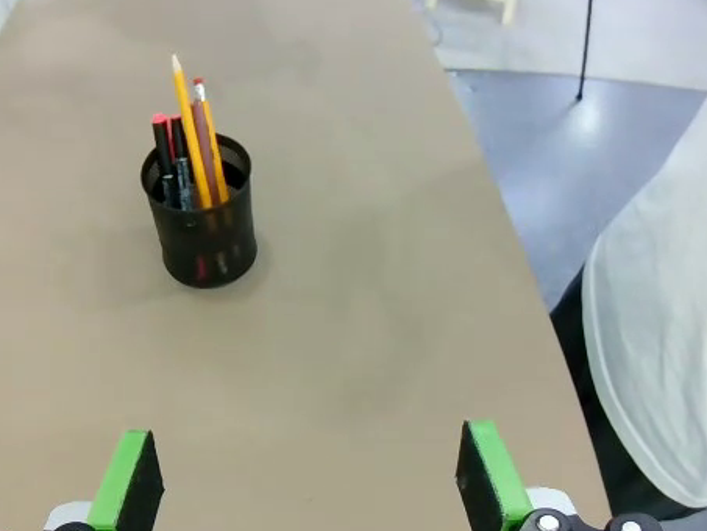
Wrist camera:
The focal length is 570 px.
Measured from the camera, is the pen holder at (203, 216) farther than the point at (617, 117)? No.
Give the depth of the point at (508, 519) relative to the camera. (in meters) 0.100 m.
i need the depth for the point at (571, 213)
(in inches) 74.3 in.
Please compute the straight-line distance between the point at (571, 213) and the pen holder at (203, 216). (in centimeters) 174.2 cm.
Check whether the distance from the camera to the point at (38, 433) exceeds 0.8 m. No.
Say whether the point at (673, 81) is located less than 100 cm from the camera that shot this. No.
